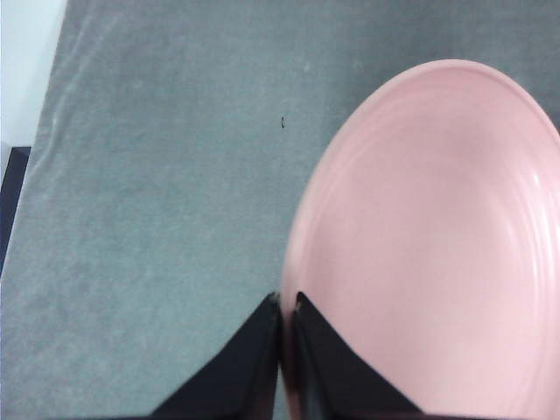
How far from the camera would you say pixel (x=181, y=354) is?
Seen from the camera, pixel (x=181, y=354) lies at a depth of 44.8 centimeters.
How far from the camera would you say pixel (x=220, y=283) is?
Seen from the camera, pixel (x=220, y=283) lies at a depth of 46.5 centimeters.
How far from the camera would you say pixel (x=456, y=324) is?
Seen from the camera, pixel (x=456, y=324) lies at a depth of 18.2 centimeters.
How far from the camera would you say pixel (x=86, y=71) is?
Seen from the camera, pixel (x=86, y=71) lies at a depth of 59.0 centimeters.
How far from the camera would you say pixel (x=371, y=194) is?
Seen from the camera, pixel (x=371, y=194) lies at a depth of 16.3 centimeters.
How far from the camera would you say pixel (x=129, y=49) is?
Seen from the camera, pixel (x=129, y=49) lies at a depth of 59.0 centimeters.
